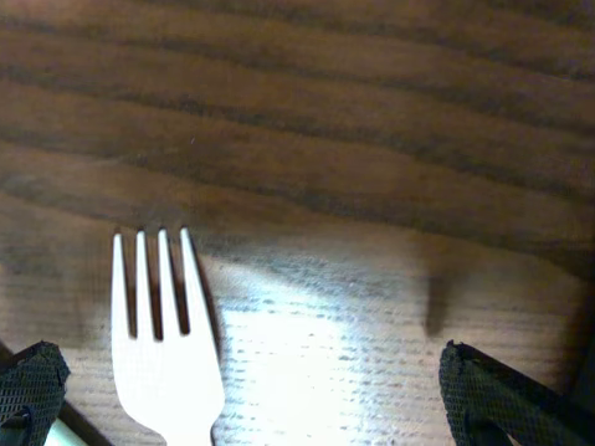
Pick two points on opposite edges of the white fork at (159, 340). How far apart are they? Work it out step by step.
True size ≈ 2.6 cm
Edges: (112, 349), (211, 331)
Size in the image = √((211 - 112)² + (349 - 331)²) = 101 px
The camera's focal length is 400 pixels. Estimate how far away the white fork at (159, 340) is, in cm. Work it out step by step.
Distance = focal length · true size / size in the image = 400 · 2.6 / 101 = 10.3 cm
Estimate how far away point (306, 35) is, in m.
0.08
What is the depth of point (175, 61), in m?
0.08
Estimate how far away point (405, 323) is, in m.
0.10
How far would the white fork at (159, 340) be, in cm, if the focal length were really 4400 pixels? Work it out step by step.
Distance = focal length · true size / size in the image = 4400 · 2.6 / 101 = 113.3 cm
